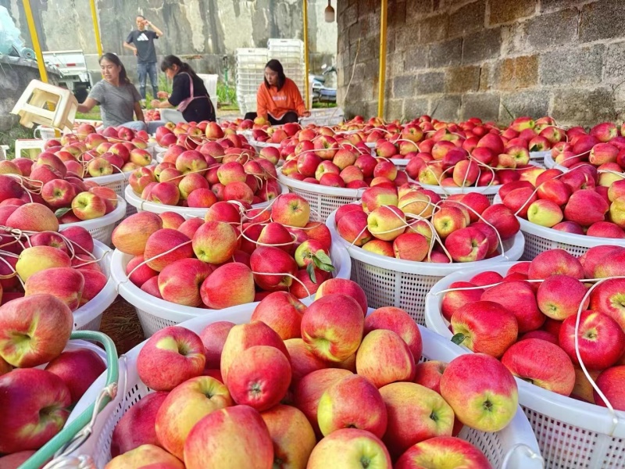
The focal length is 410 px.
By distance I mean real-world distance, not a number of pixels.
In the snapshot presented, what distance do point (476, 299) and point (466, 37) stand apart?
417cm

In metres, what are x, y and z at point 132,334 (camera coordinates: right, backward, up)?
(-0.80, -1.83, -0.44)

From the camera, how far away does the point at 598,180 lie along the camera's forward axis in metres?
2.17

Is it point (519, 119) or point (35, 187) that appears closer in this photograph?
point (35, 187)

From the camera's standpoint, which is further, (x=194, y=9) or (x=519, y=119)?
(x=194, y=9)

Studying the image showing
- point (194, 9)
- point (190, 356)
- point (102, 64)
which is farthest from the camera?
point (194, 9)

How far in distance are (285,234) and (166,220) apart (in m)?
0.59

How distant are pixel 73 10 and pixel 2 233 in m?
16.2

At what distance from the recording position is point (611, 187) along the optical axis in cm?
186

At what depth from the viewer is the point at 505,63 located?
13.5 feet

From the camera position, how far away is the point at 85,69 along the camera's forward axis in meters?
13.3

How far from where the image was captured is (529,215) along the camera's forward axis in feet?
6.28

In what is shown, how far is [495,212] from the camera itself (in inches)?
71.6

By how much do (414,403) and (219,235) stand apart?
874 mm

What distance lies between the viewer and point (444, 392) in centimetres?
83

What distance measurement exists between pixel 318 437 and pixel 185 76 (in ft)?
19.3

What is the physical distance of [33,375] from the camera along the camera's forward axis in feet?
2.76

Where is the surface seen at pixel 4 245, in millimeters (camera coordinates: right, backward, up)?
(-1064, -1423, -36)

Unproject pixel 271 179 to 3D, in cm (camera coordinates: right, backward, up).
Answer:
(-25, -253, 34)

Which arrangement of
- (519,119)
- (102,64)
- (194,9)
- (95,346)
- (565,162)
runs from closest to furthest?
1. (95,346)
2. (565,162)
3. (519,119)
4. (102,64)
5. (194,9)

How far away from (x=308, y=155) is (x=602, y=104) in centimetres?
253

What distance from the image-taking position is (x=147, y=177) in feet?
7.84

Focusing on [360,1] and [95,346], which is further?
[360,1]
